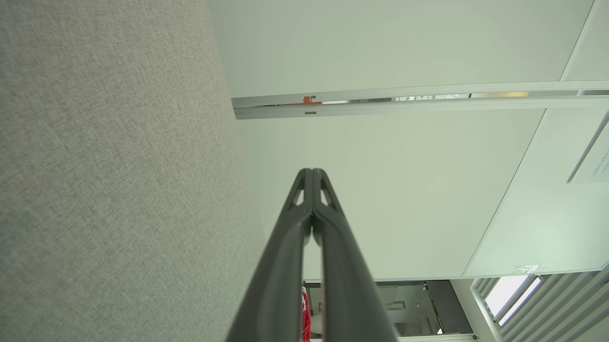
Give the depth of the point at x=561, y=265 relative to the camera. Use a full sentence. Along the camera's viewing axis, the point at x=561, y=265 is 1.030 meters out.
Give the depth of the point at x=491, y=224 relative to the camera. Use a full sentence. Along the camera's viewing axis, the point at x=491, y=224 is 0.913 meters out.
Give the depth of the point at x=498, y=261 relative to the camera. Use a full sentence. Along the camera's viewing axis, the point at x=498, y=261 is 1.027 meters out.
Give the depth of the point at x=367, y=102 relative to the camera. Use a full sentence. Along the camera's viewing axis, the point at x=367, y=102 is 0.700 meters out.
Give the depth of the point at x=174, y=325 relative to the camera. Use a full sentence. Along the camera's viewing axis, the point at x=174, y=325 is 0.215 meters out.
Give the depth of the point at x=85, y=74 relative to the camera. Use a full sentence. Along the camera's viewing axis, the point at x=85, y=74 is 0.141 meters out.
